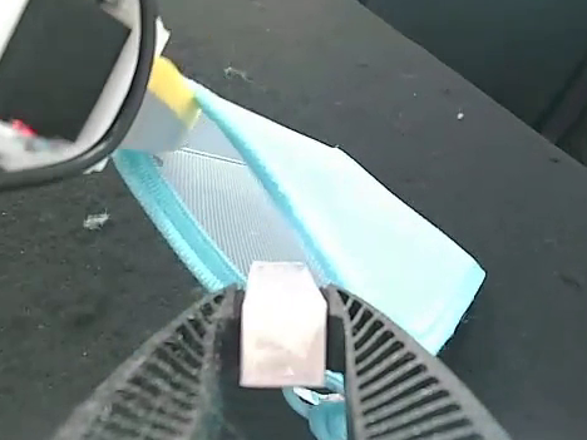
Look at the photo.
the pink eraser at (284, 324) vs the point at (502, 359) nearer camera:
The pink eraser at (284, 324)
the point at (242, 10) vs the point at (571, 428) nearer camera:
The point at (571, 428)
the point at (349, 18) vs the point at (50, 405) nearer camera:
The point at (50, 405)
